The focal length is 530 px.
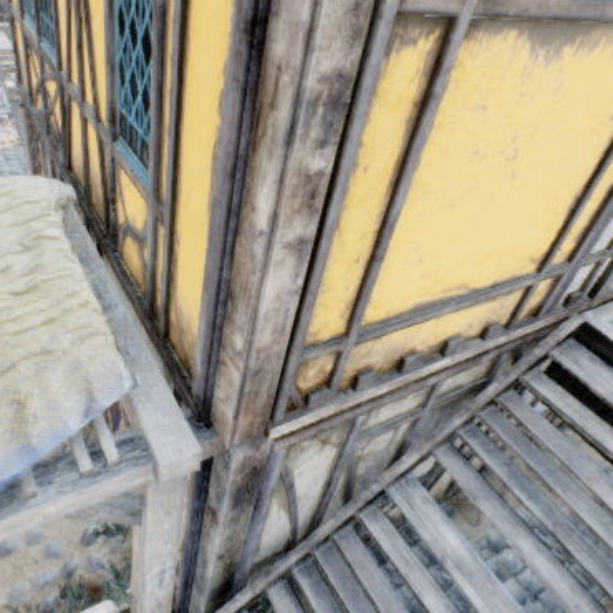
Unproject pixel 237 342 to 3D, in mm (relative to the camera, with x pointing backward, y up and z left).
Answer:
(-2653, -170, 353)

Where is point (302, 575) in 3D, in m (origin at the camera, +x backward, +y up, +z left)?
(-4.54, -2.19, 0.06)

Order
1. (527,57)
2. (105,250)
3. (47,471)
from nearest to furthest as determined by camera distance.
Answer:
(527,57)
(47,471)
(105,250)

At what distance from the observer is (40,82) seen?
5.08 meters

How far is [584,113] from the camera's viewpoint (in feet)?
9.72

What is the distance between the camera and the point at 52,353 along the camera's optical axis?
317 cm

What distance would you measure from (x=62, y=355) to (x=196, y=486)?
1288 millimetres

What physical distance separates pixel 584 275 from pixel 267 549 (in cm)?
347

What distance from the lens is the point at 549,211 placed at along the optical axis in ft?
11.4

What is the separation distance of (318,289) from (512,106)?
1.27 metres

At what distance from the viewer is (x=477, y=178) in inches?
110

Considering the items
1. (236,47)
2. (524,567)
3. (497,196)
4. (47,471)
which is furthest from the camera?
(524,567)

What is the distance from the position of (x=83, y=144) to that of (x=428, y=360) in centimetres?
317

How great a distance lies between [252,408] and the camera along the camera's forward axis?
300 cm

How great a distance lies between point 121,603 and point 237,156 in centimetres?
383

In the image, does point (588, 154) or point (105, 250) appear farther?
point (105, 250)

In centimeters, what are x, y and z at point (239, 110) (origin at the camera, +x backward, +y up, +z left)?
(-199, 77, 26)

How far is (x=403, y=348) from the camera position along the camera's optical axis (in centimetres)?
359

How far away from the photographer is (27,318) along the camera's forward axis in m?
3.33

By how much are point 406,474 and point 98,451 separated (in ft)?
8.88

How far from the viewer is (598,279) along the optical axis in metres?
4.85

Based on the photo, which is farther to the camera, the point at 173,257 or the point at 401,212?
the point at 173,257
